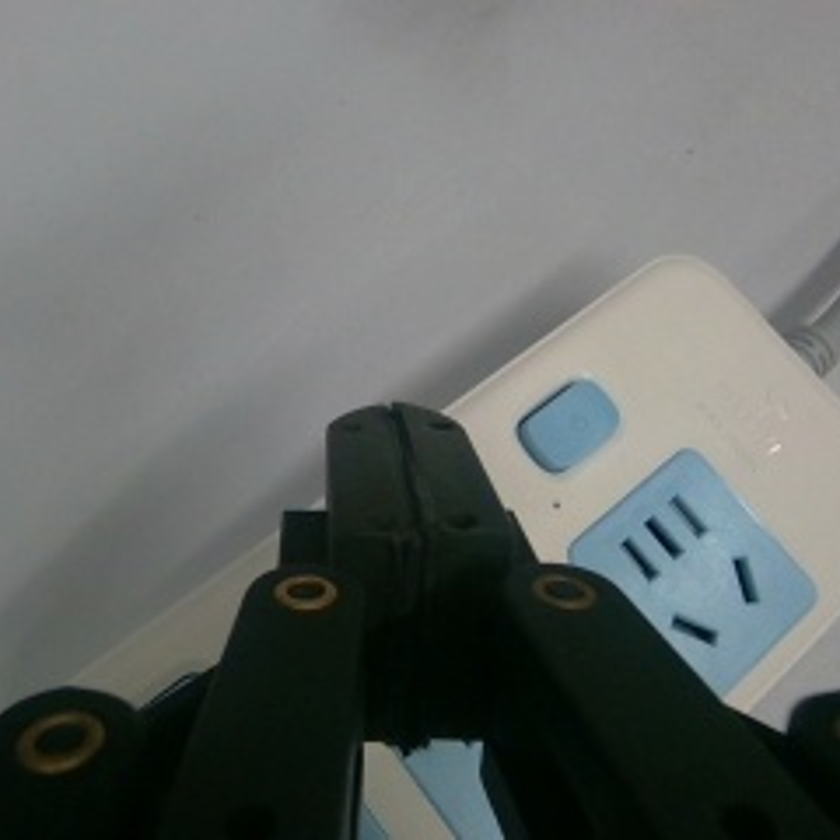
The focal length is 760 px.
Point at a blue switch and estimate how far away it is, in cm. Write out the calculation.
Position in the image: (568, 428)
Endpoints: (543, 401), (592, 451)
Size in pixels = √((592 − 543)² + (451 − 401)²) = 70 px
Real size ≈ 1.2 cm
Depth = focal length × real size ÷ size in pixels = 760 × 1.2 ÷ 70 = 13.0 cm
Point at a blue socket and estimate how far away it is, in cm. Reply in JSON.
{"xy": [691, 558], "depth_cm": 13.0}
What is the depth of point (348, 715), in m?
0.057
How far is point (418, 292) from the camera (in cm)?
17.4
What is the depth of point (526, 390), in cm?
13.7
